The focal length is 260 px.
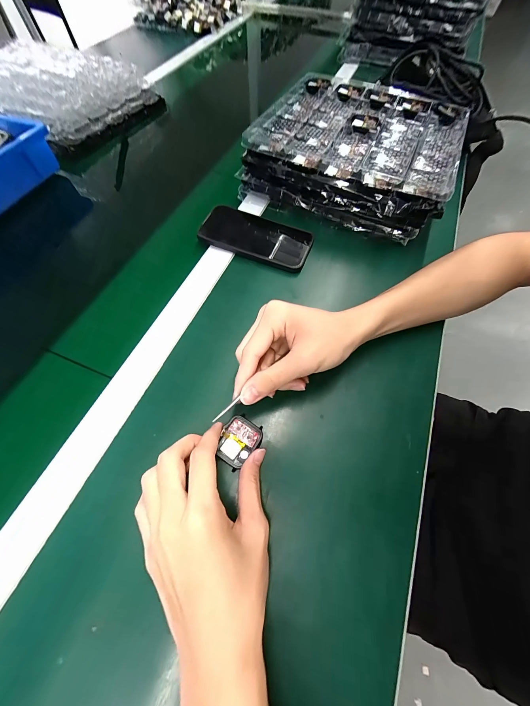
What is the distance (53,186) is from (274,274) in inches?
18.75

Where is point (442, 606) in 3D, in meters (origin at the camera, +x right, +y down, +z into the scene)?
(0.232, 0.332, 0.339)

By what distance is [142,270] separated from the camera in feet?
1.776

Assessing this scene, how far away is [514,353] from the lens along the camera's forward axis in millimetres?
1128

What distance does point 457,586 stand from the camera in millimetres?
349

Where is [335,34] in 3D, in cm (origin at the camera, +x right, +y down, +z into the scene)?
(22.5, -101.7, 82.7)

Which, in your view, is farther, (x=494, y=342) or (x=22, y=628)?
(x=494, y=342)

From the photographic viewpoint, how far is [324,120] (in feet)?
1.331

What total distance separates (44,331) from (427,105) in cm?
81.2

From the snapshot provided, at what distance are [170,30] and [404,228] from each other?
1111 millimetres

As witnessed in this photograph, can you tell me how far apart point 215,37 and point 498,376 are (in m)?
1.704

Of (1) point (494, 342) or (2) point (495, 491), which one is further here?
(1) point (494, 342)

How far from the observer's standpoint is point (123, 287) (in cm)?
55.8

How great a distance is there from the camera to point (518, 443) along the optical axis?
1.288 ft

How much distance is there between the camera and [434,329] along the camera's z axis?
31.5 centimetres

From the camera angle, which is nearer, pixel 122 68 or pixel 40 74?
pixel 40 74

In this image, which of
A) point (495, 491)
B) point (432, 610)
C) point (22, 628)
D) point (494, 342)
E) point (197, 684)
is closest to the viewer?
point (197, 684)

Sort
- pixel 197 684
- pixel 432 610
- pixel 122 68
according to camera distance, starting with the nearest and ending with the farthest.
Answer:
pixel 197 684 → pixel 432 610 → pixel 122 68

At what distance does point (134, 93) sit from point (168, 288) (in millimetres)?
445

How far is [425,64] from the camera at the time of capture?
430 mm

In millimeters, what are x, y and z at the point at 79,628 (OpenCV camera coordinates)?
(-348, 516, 485)

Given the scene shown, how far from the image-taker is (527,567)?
34.1 cm

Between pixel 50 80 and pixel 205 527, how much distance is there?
780mm
